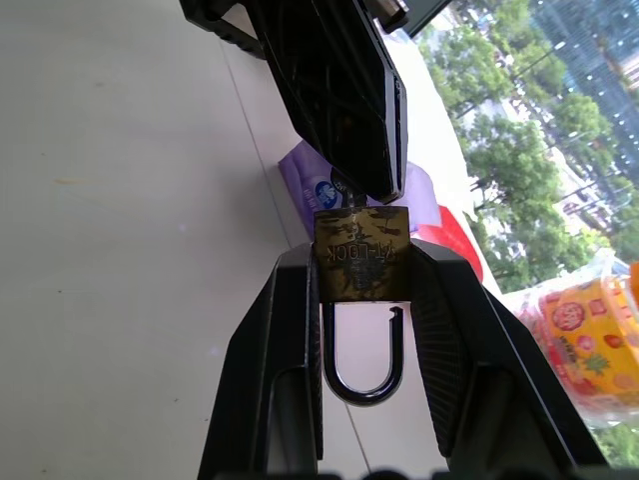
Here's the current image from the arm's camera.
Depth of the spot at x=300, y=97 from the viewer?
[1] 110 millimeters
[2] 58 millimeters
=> [1]
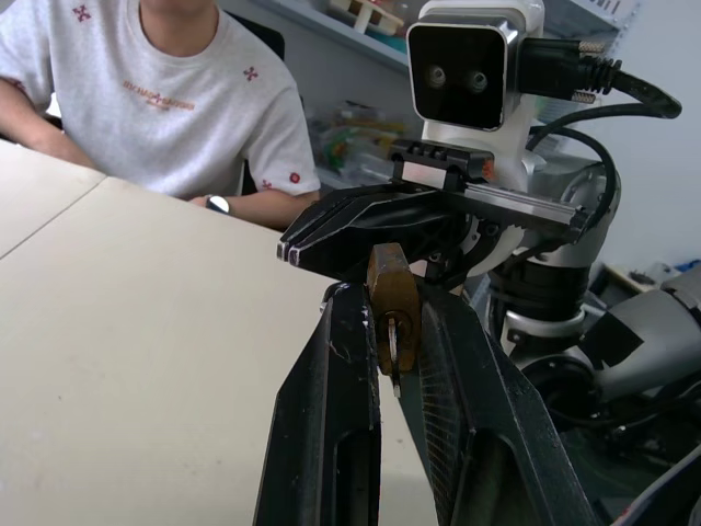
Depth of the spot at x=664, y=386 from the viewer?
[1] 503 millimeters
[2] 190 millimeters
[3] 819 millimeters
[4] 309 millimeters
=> [4]
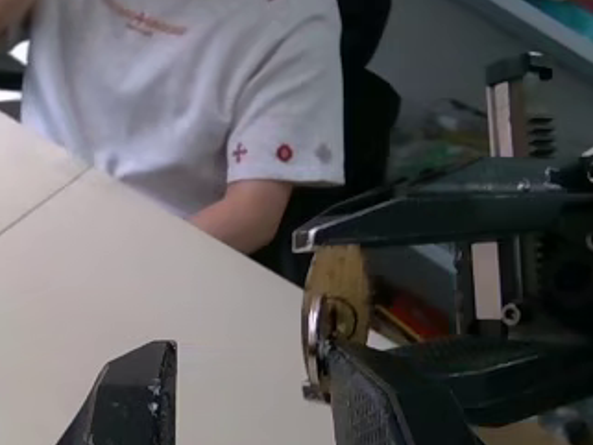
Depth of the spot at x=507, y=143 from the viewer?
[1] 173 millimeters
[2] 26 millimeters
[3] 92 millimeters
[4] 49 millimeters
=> [1]
